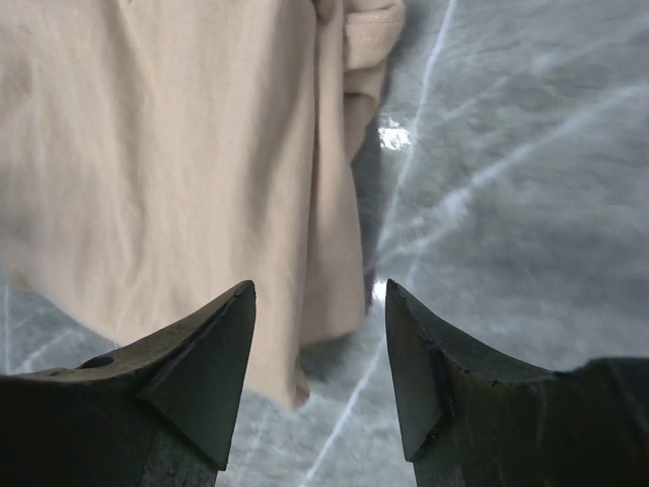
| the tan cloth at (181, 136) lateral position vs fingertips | Left: 7.1 centimetres |
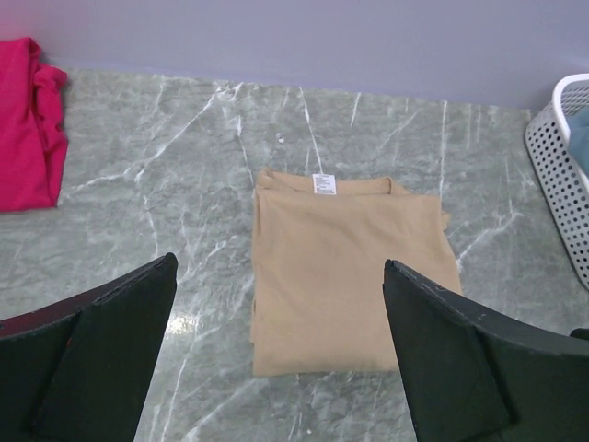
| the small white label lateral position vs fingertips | Right: 4.4 centimetres |
